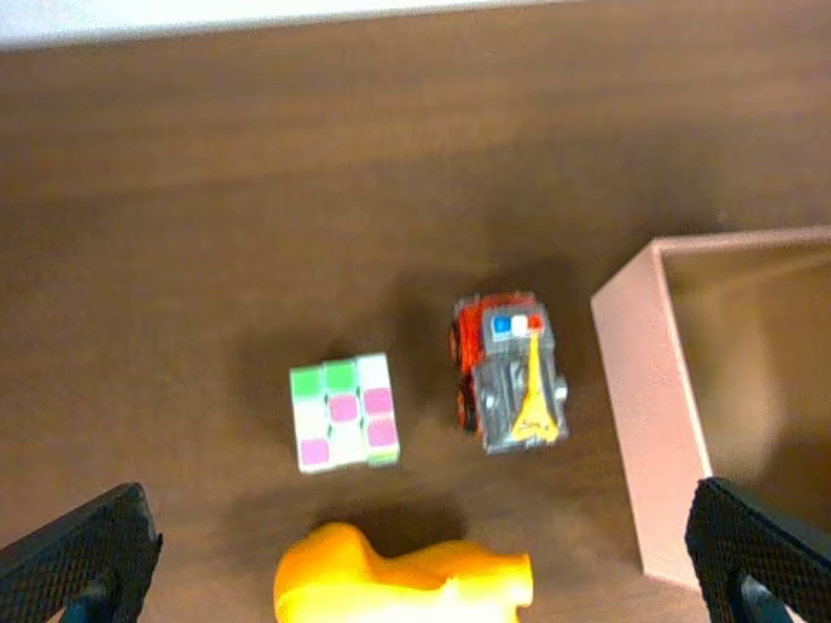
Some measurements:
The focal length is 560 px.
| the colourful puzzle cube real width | 0.054 meters. |
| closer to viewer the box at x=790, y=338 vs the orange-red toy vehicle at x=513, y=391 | The orange-red toy vehicle. |
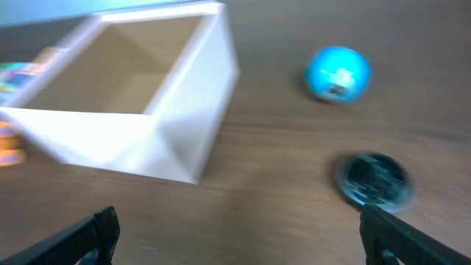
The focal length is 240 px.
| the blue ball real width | 0.064 meters. |
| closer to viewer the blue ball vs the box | The blue ball. |
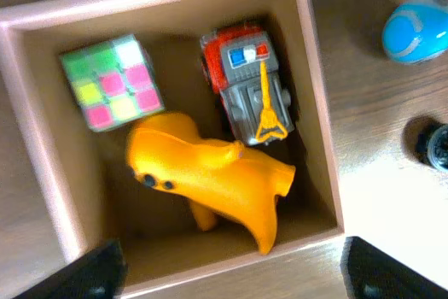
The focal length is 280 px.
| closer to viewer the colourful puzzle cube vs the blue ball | The colourful puzzle cube. |
